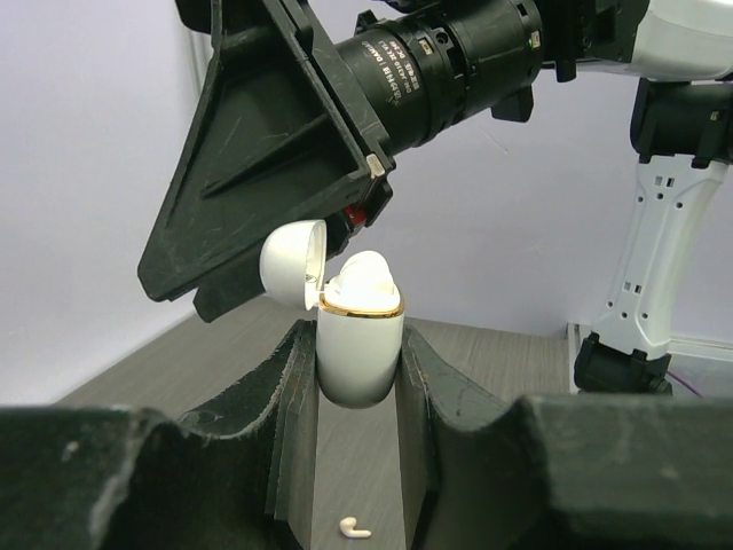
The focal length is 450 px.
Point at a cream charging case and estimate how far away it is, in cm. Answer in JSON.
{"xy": [360, 304], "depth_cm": 10.8}
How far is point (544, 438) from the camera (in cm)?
3.4
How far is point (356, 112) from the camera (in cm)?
16.3
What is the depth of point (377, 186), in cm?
18.1
